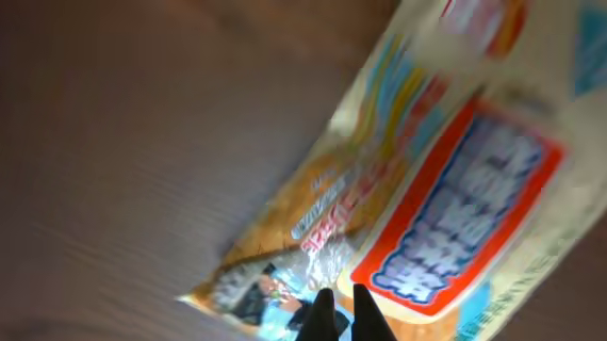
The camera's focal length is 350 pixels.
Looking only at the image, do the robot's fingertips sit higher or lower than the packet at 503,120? lower
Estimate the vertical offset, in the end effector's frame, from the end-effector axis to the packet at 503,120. up by 3.8 cm
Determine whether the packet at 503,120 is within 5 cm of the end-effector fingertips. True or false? false
